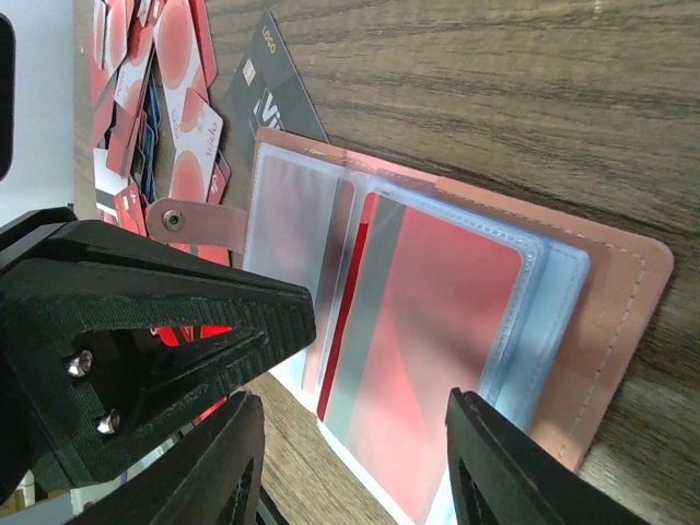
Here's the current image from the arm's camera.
If the gripper were directly over the black card at (268, 82) but should be over the red credit card at (438, 329), which way should it shift to correct the error, left or right?
Right
If depth is the z coordinate along the optical axis, pointing away from the lens, is the depth of the red credit card at (438, 329) lower than that of the black card at (268, 82)?
Yes
If the image is cropped to the columns between its left edge and the red credit card at (438, 329)'s center, is the black card at (268, 82)'s center inside the crop?
Yes
